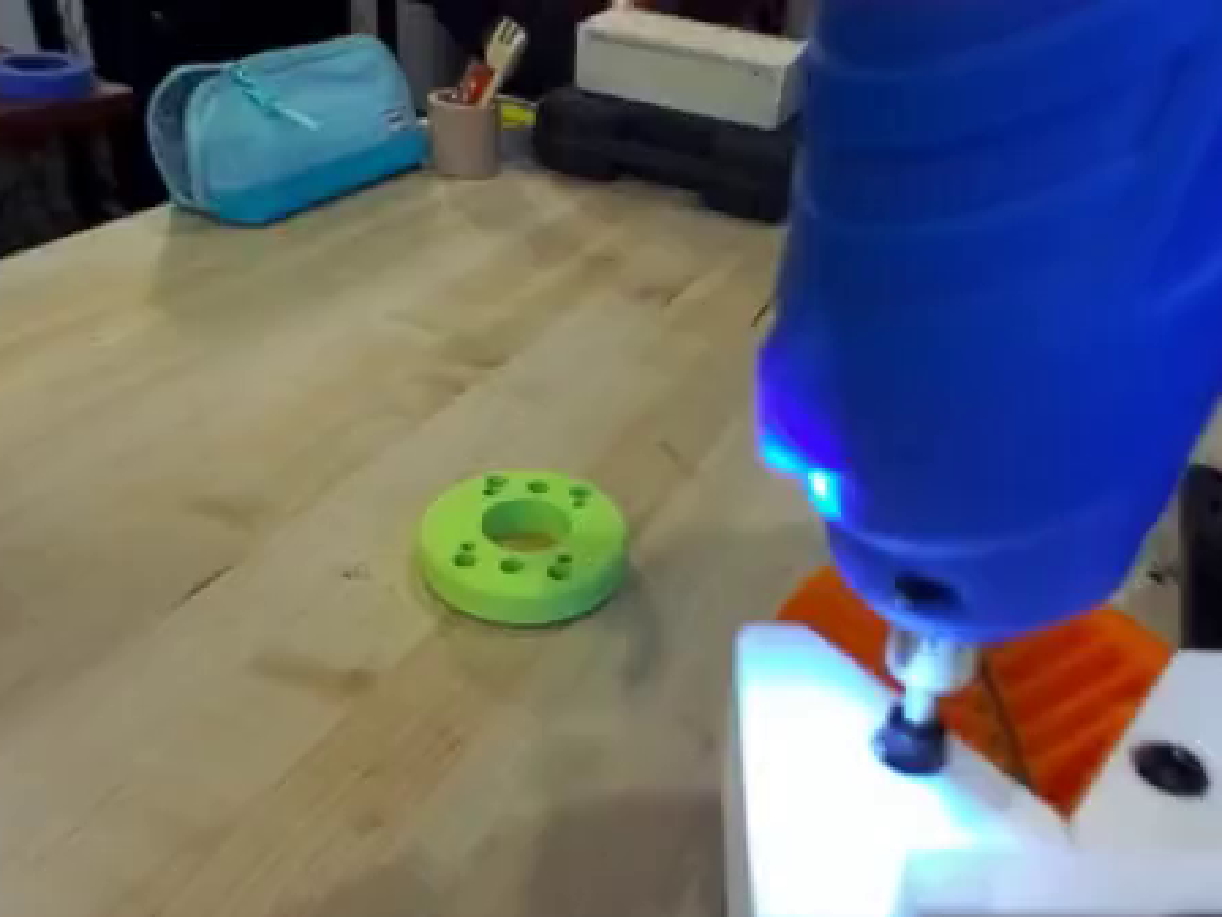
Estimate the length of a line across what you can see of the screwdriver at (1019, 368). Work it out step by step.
Physical size ≈ 4.3 cm
Endpoints: (768, 332), (1218, 398)
Size in pixels = √((1218 - 768)² + (398 - 332)²) = 455 px
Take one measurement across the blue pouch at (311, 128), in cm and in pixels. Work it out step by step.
Physical size ≈ 20.9 cm
Endpoints: (154, 158), (416, 108)
Size in pixels = √((416 - 154)² + (158 - 108)²) = 267 px
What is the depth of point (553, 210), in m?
0.801
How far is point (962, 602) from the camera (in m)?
0.104
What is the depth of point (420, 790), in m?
0.339
